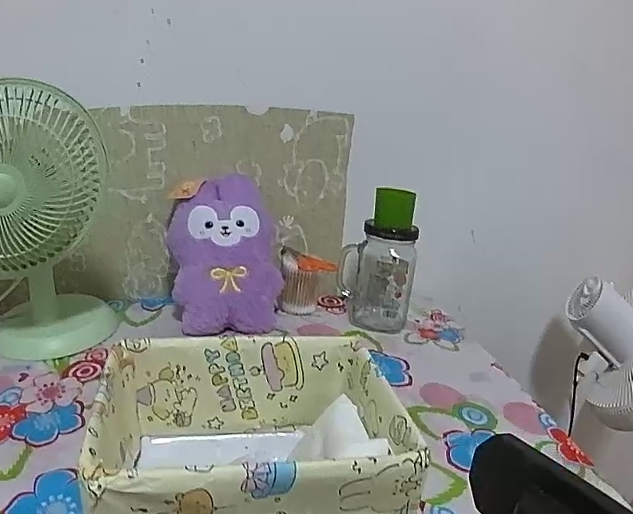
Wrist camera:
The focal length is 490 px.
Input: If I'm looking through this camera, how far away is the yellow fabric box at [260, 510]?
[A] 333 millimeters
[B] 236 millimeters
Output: [B]
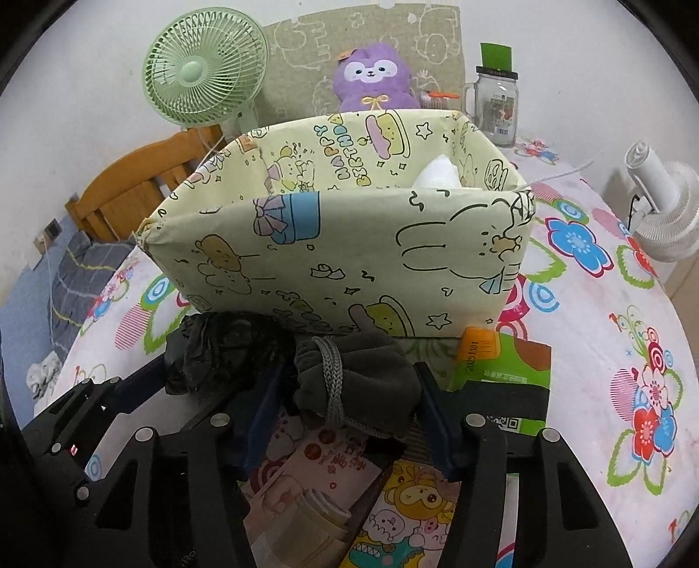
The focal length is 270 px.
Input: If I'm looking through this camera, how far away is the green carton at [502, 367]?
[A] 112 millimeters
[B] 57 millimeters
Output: [A]
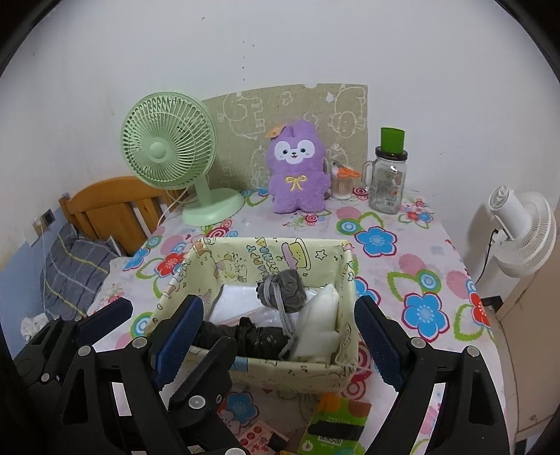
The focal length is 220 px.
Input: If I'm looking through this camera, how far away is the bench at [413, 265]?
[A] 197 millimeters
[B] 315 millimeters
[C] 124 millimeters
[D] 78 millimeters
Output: [B]
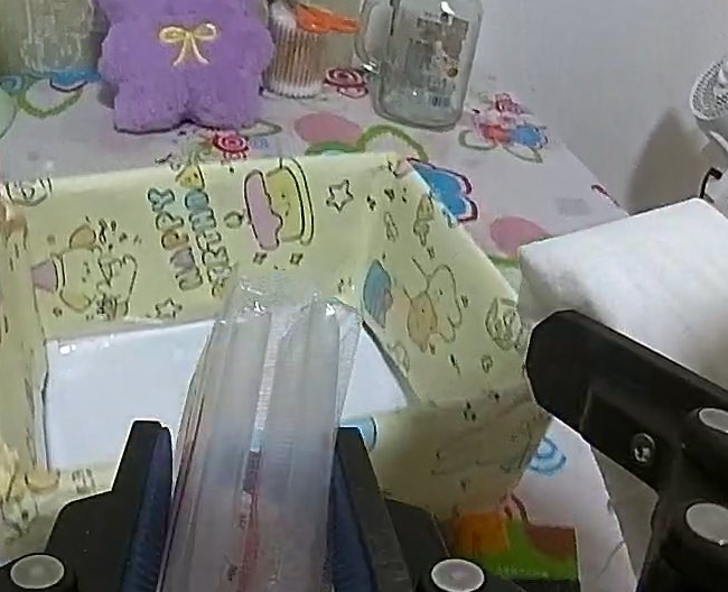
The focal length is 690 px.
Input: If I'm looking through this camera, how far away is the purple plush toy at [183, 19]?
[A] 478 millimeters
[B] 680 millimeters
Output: [A]
